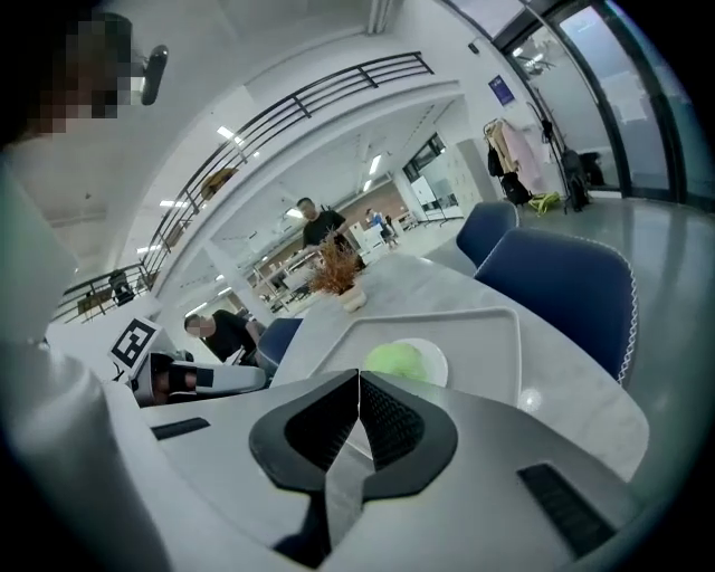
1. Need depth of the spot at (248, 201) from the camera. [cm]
228.2 cm.
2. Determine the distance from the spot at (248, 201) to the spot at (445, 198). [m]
approx 5.171 m
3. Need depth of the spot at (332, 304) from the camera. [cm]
The camera is 84.2 cm from the spot at (332, 304).
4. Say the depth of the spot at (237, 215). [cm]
243.8 cm or so.
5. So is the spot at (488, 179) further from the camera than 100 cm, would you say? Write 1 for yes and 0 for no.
1
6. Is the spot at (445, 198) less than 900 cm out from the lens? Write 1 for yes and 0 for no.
1
